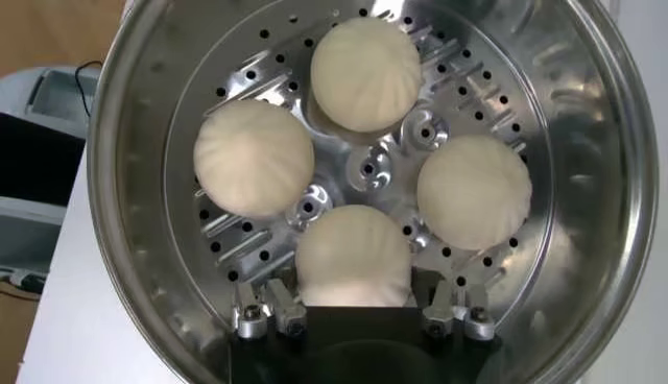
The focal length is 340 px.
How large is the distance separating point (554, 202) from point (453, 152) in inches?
3.04

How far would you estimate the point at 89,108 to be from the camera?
92.4 centimetres

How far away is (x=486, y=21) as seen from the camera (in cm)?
23.4

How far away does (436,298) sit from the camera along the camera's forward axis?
16.5 cm

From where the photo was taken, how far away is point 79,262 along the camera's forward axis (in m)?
0.360

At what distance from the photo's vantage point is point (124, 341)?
13.91 inches

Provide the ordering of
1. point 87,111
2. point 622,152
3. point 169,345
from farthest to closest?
point 87,111 > point 622,152 > point 169,345

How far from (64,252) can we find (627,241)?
48.1 cm

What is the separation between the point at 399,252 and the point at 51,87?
3.613 feet

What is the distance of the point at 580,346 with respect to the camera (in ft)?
0.551

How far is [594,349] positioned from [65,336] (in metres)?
0.453

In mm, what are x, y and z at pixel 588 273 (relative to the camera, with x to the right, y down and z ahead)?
(137, 44, 186)

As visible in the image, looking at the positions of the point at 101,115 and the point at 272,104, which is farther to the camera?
the point at 272,104

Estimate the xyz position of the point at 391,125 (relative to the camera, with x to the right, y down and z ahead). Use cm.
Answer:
(3.8, -4.7, 23.9)

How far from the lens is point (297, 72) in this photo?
0.247 m

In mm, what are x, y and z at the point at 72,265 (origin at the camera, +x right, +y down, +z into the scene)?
(-282, 76, 360)

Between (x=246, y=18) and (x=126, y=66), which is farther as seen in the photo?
(x=246, y=18)

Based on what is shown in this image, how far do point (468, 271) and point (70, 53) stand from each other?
1404 mm

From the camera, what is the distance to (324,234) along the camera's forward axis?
22.6 centimetres

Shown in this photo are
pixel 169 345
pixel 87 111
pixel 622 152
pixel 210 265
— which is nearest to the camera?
pixel 169 345

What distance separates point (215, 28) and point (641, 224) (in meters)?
0.278

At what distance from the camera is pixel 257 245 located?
235 mm
